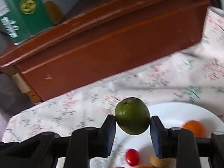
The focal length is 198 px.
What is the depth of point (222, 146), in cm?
7.3
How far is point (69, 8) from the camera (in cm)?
39.3
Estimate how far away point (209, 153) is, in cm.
8.4
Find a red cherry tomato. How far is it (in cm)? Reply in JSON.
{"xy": [132, 156], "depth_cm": 25.1}
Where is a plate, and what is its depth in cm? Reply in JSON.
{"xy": [176, 111], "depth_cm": 29.2}
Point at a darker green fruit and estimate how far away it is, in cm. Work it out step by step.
Position in the image: (132, 115)
Endpoints: (123, 99), (141, 133)
Span in pixels = √((141 − 123)² + (133 − 99)²) = 38 px
True span ≈ 2.8 cm
Depth = focal length × true span ÷ span in pixels = 198 × 2.8 ÷ 38 = 14.6 cm
